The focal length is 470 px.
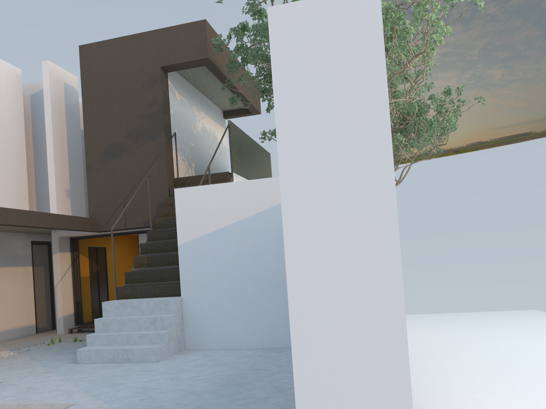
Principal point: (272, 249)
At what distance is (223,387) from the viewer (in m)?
4.33

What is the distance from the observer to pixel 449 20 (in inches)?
710

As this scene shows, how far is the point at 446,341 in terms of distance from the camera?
9744mm

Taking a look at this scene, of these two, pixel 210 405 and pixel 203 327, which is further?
pixel 203 327

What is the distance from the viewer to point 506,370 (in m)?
7.11

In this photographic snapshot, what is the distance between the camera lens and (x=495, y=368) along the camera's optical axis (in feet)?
23.9

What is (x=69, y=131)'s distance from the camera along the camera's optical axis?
10480 millimetres

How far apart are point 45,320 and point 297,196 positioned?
10135mm

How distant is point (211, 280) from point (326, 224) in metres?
4.58

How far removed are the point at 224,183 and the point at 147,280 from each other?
199cm

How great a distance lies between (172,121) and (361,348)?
8.30 m

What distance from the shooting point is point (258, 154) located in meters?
11.0

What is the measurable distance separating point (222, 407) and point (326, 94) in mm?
2662

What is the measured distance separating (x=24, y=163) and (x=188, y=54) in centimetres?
442

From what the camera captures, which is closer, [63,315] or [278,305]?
[278,305]

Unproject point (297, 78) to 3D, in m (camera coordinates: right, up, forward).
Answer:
(0.11, 0.74, 2.04)

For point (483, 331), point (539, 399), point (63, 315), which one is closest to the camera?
point (539, 399)

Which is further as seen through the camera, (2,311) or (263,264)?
(2,311)

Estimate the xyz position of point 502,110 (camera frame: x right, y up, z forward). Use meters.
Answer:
(8.28, 5.00, 16.97)

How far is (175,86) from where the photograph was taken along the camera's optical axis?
31.5ft

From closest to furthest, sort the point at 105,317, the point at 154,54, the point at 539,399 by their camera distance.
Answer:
1. the point at 539,399
2. the point at 105,317
3. the point at 154,54

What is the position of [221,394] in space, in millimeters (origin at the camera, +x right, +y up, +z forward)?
(-448, -1273, 4100)

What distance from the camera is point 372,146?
1.96 m
